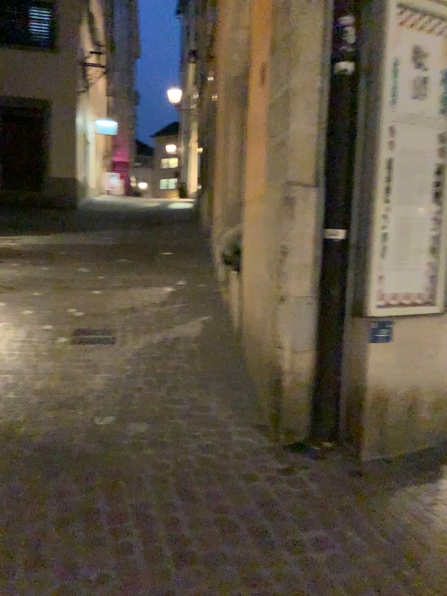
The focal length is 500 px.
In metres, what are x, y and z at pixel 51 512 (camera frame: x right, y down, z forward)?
(-0.71, 0.91, 2.04)

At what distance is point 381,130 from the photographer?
255 cm

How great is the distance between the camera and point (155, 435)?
8.93 ft

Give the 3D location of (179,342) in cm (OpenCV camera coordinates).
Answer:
(-37, 43, 422)

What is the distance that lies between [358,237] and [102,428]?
1.74 meters

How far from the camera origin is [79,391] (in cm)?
323

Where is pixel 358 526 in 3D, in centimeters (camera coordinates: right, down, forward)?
(56, 96, 203)

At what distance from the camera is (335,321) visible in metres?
2.67

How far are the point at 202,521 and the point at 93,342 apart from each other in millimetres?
2445

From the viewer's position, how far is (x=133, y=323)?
4.69m

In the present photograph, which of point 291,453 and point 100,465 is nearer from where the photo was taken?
point 100,465

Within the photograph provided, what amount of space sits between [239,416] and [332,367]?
69 cm

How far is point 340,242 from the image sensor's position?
8.67 feet

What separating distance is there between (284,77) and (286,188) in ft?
1.92

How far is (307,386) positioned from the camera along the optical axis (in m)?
2.74

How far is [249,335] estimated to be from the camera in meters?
3.45

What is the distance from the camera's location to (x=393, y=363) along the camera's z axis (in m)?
2.70

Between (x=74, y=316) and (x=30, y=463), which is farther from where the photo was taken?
(x=74, y=316)

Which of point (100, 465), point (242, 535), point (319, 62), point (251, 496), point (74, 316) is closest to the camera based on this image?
point (242, 535)

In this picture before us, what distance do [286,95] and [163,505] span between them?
2108mm

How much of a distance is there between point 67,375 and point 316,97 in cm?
242

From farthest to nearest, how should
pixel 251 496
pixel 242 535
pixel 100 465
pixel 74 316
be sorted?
pixel 74 316
pixel 100 465
pixel 251 496
pixel 242 535

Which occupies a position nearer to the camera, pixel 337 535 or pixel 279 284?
pixel 337 535
